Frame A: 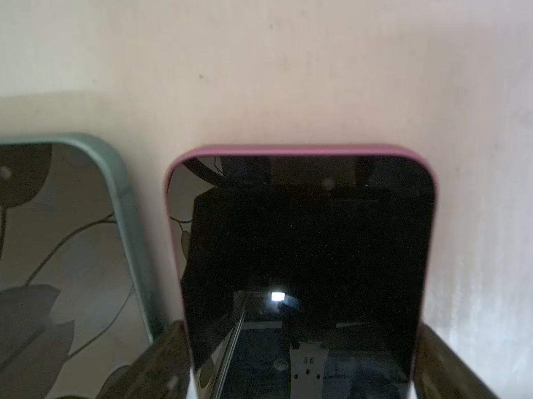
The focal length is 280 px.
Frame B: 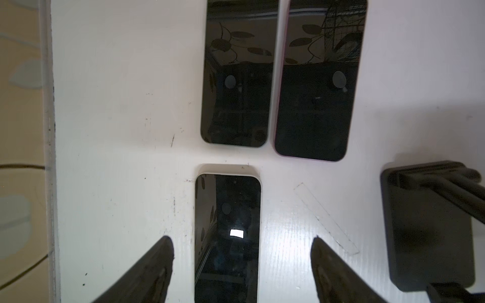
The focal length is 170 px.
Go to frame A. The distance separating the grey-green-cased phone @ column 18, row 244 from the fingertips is 9 centimetres.
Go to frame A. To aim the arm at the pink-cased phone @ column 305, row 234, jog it 0 centimetres right and 4 centimetres up.
